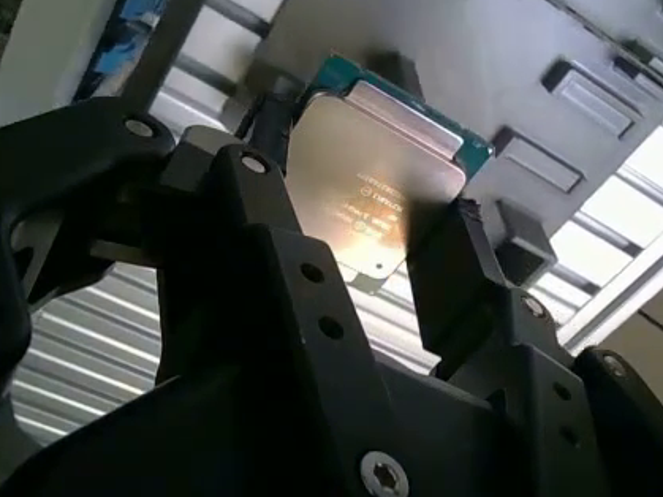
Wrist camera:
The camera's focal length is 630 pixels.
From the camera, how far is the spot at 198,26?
approx. 12.8 inches
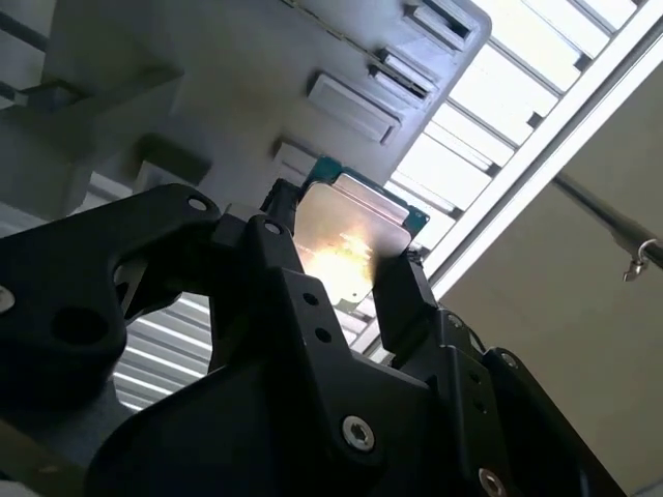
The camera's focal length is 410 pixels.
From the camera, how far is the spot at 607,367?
approx. 61.1 inches
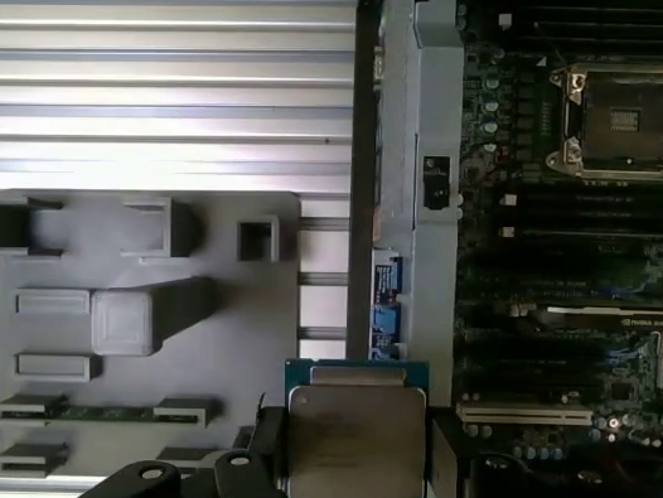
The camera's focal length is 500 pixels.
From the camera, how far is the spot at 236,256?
approx. 13.9 inches
